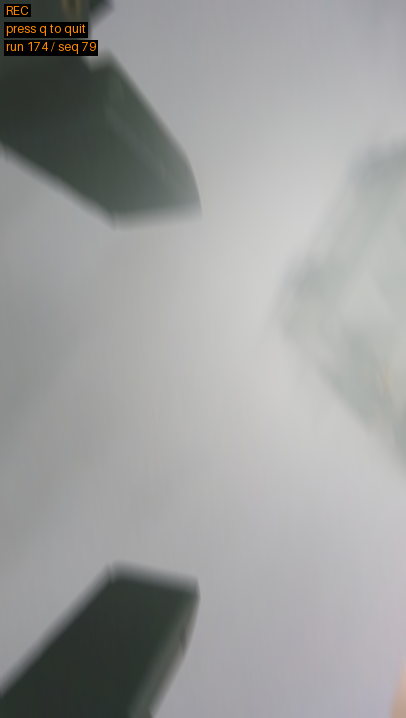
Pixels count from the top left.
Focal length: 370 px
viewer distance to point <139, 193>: 7.8 cm
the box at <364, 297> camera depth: 24.7 cm
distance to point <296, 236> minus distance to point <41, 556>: 8.6 cm
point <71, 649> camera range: 7.4 cm
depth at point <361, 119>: 29.4 cm
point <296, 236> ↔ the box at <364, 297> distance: 6.3 cm
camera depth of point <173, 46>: 20.2 cm
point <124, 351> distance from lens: 19.0 cm
